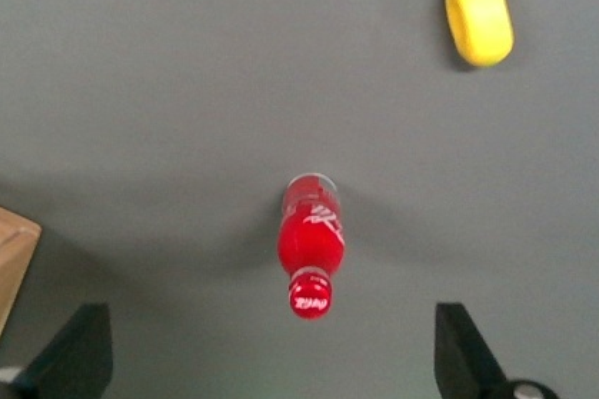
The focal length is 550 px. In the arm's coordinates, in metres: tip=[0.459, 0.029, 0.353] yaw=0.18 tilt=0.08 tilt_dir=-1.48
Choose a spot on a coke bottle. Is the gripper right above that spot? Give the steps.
Coke bottle: at (310, 260)
Spot straight below the gripper: (294, 100)
Error right in the image ~ 0.012 m
Error up in the image ~ -0.094 m
Image right, in the arm's axes = (cos(yaw), sin(yaw)) = (cos(0.18), sin(0.18)) = (0.984, 0.179)
Image up, in the arm's axes = (-sin(yaw), cos(yaw)) = (-0.179, 0.984)
Move = error right * image right + error up * image up = 0.012 * (0.984, 0.179) + (-0.094) * (-0.179, 0.984) = (0.029, -0.090) m
New position = tip + move = (0.459, 0.029) + (0.029, -0.090) = (0.488, -0.061) m
Distance to move = sqrt(0.029**2 + (-0.090)**2) = 0.095 m
Lined up (within 0.02 m)? 0.095 >= 0.02, so no
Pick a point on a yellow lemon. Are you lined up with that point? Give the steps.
Yellow lemon: at (479, 16)
Spot straight below the gripper: (294, 100)
Error right in the image ~ 0.153 m
Error up in the image ~ 0.075 m
Image right, in the arm's axes = (cos(yaw), sin(yaw)) = (cos(0.18), sin(0.18)) = (0.984, 0.179)
Image up, in the arm's axes = (-sin(yaw), cos(yaw)) = (-0.179, 0.984)
Move = error right * image right + error up * image up = 0.153 * (0.984, 0.179) + 0.075 * (-0.179, 0.984) = (0.137, 0.101) m
New position = tip + move = (0.459, 0.029) + (0.137, 0.101) = (0.596, 0.130) m
Distance to move = sqrt(0.137**2 + 0.101**2) = 0.170 m
Lined up (within 0.02 m)? 0.170 >= 0.02, so no
